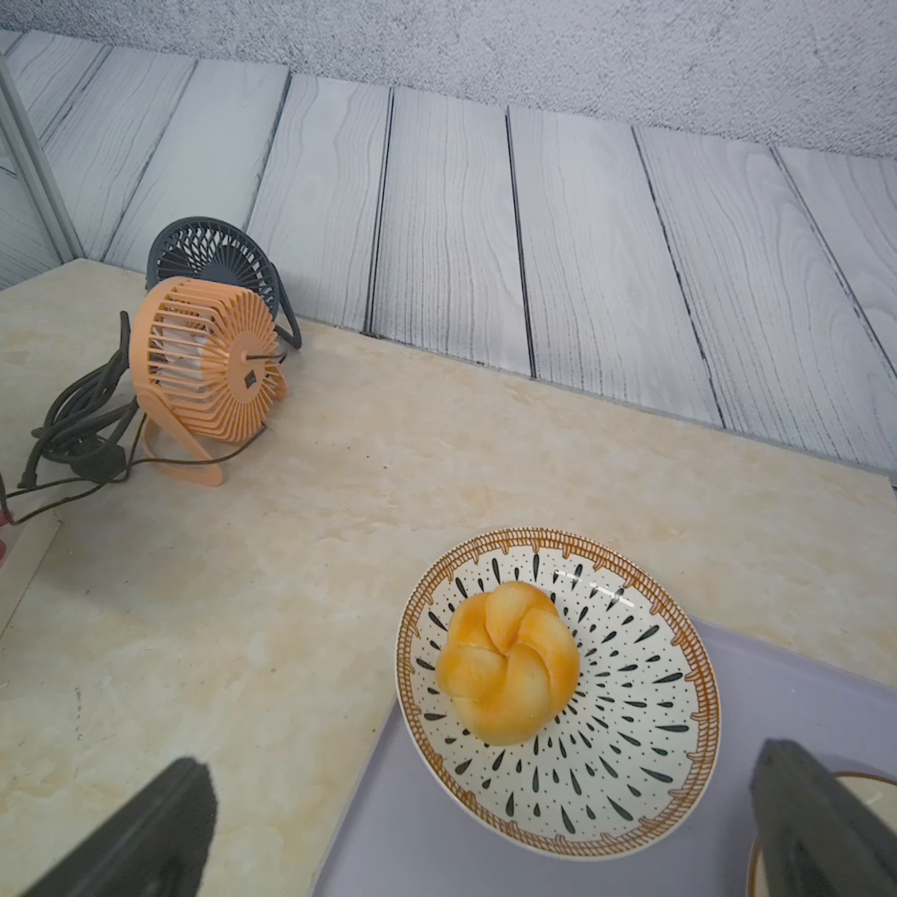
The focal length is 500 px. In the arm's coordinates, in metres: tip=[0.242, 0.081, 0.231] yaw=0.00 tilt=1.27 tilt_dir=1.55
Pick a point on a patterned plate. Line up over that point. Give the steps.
Patterned plate: at (656, 621)
Where the gripper would land: below the picture
Offset right in the picture ≈ 0.143 m
Offset up in the picture ≈ 0.152 m
Picture right, in the arm's axes = (cos(yaw), sin(yaw)) = (cos(0.00), sin(0.00)) = (1.000, 0.000)
Picture up, in the arm's axes = (-sin(yaw), cos(yaw)) = (0.000, 1.000)
Move = offset right × picture right + offset up × picture up = 0.143 × (1.000, 0.000) + 0.152 × (0.000, 1.000) = (0.143, 0.152) m
New position = tip + move = (0.242, 0.081) + (0.143, 0.152) = (0.385, 0.233) m
Length of the move = √(0.143² + 0.152²) = 0.209 m
Lined up before moving (within 0.02 m)? 0.209 ≥ 0.02, so no
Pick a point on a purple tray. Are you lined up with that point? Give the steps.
Purple tray: at (828, 699)
Where the gripper would land: below the picture
Offset right in the picture ≈ 0.264 m
Offset up in the picture ≈ 0.120 m
Picture right, in the arm's axes = (cos(yaw), sin(yaw)) = (cos(0.00), sin(0.00)) = (1.000, 0.000)
Picture up, in the arm's axes = (-sin(yaw), cos(yaw)) = (0.000, 1.000)
Move = offset right × picture right + offset up × picture up = 0.264 × (1.000, 0.000) + 0.120 × (0.000, 1.000) = (0.264, 0.120) m
New position = tip + move = (0.242, 0.081) + (0.264, 0.120) = (0.506, 0.201) m
Length of the move = √(0.264² + 0.120²) = 0.290 m
Lined up (within 0.02 m)? 0.290 ≥ 0.02, so no
